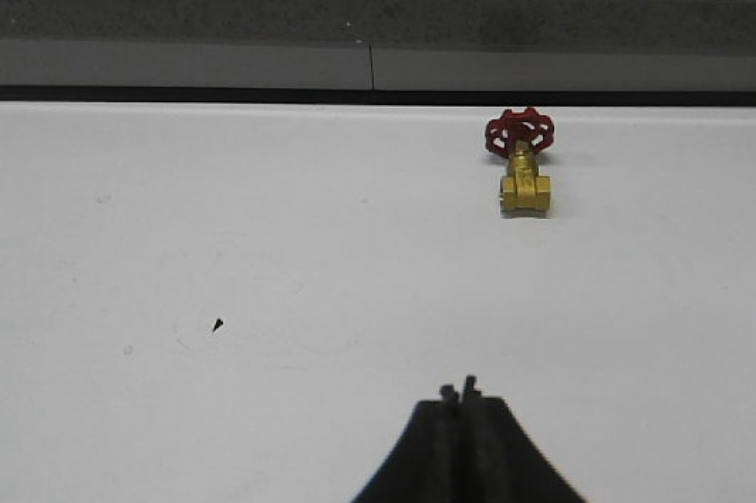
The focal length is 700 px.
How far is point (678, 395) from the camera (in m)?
0.398
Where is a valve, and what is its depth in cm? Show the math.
Position in the image: (516, 135)
Opposite edges: (519, 112), (519, 213)
Span in pixels = 213 − 112 = 101 px
Real span ≈ 7.1 cm
Distance = focal length × real span ÷ span in pixels = 700 × 7.1 ÷ 101 = 49.2 cm
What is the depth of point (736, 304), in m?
0.443
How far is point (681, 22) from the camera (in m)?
0.517
